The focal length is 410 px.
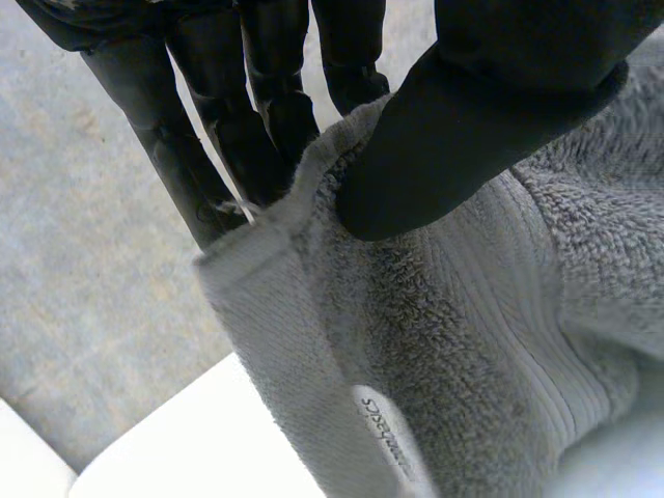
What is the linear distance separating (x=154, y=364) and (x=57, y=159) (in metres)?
0.333

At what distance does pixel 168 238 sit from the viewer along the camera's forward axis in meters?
0.625

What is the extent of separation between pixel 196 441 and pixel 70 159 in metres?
0.432

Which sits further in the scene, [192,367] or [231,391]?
[192,367]

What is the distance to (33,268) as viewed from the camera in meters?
0.577

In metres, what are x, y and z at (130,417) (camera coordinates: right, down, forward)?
(-0.315, 0.257, 0.628)

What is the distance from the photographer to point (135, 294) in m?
0.618

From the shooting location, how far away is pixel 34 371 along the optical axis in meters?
0.588

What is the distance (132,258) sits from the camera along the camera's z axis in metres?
0.613

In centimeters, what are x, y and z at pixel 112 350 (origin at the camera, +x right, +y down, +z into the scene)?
(-33.5, 14.9, 61.5)

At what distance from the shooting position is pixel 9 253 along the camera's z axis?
0.567 meters

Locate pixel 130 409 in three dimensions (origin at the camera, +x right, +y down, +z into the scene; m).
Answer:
(-0.315, 0.244, 0.628)

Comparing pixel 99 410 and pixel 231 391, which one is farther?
pixel 99 410

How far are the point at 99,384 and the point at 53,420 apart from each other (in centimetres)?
7.9

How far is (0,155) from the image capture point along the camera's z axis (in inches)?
21.86

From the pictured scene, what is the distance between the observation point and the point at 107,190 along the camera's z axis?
23.47 inches

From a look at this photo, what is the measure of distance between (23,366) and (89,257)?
0.596ft

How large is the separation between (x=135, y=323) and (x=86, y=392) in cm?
12.5

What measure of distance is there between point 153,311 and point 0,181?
27.2cm

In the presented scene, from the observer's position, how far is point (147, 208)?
0.613 m
